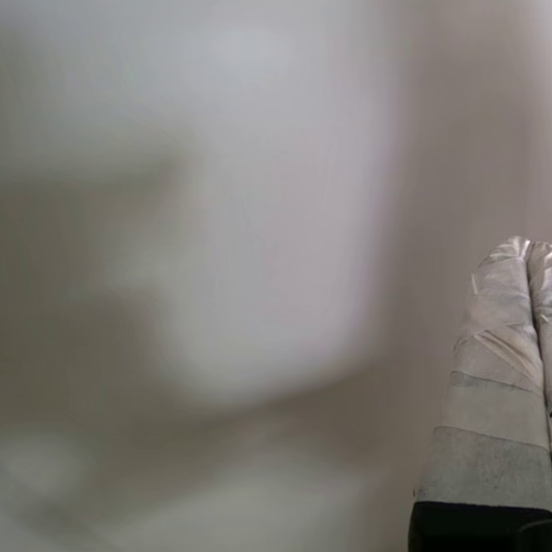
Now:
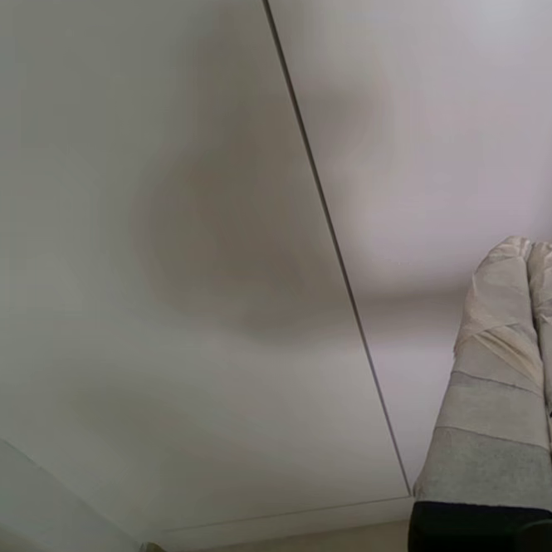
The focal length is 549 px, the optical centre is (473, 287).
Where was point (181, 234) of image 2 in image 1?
out of view
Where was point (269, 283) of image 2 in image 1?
out of view
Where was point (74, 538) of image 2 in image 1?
out of view
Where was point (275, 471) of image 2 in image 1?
out of view
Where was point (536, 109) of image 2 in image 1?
[219, 242]
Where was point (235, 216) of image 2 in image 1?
out of view
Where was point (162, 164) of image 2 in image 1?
out of view
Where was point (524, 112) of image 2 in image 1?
[203, 251]
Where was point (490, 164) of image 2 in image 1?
[186, 320]
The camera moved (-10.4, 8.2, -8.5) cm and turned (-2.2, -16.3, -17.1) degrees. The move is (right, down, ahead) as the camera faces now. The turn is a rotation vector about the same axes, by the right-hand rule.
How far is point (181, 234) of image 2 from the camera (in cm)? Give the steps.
Match in image 1: out of view, so can't triangulate
Estimated depth ≈ 54.3 cm
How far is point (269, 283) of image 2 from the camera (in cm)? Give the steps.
Match in image 1: out of view, so can't triangulate
Estimated depth ≈ 60.7 cm
